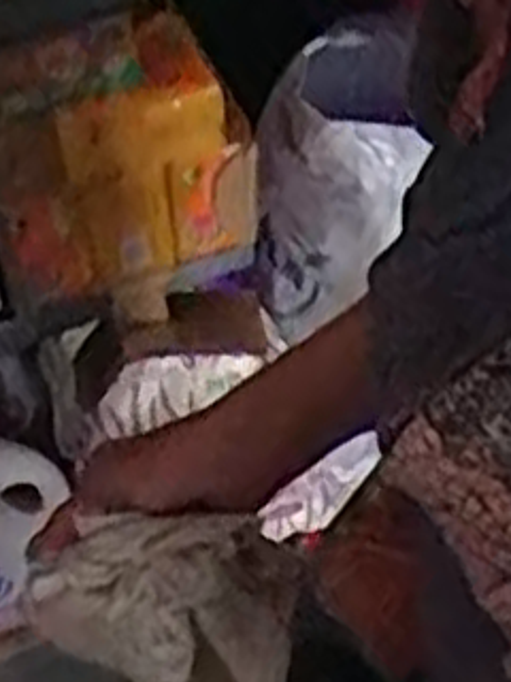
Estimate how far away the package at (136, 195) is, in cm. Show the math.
Edges: (133, 89), (174, 267)
Real size ≈ 13.9 cm
Apparent size = √((174 - 133)² + (267 - 89)²) = 183 px
Focal length ≈ 1390 px
Distance from the camera = focal length × real size / apparent size = 1390 × 13.9 / 183 = 105.6 cm
